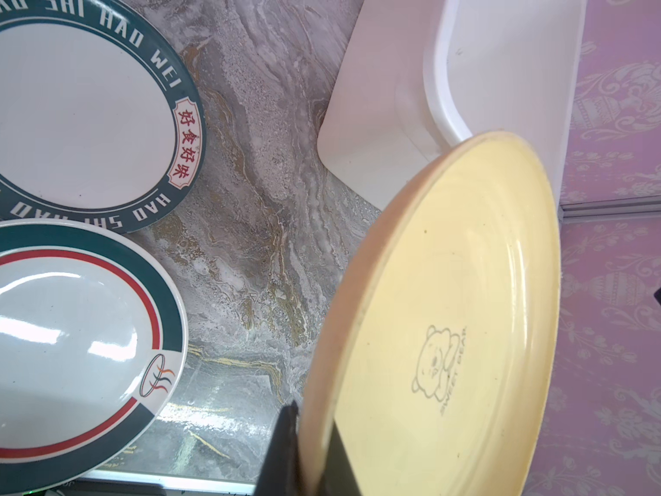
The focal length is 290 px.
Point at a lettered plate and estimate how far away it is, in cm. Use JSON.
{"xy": [42, 324], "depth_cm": 21.4}
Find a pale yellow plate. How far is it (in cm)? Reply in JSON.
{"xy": [427, 380], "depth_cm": 13.4}
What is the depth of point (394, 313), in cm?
11.4
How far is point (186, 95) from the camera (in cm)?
26.4
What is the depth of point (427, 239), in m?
0.120
